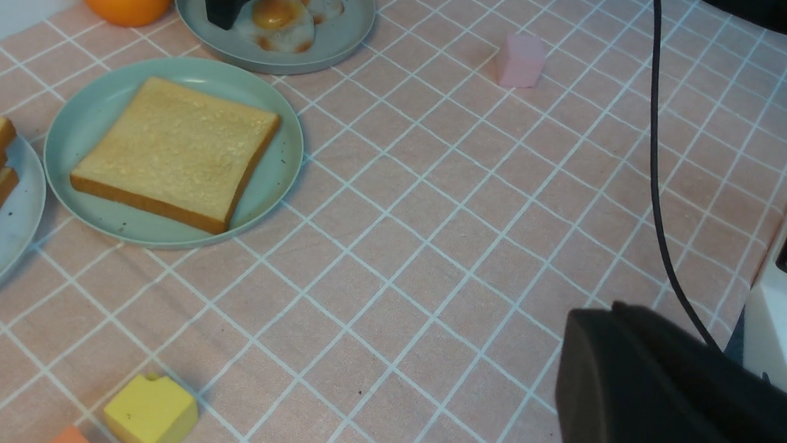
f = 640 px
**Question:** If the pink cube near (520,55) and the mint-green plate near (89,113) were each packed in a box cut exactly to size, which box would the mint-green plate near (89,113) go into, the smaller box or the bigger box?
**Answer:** The bigger box

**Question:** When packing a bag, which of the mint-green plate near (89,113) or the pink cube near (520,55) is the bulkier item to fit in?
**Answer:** The mint-green plate

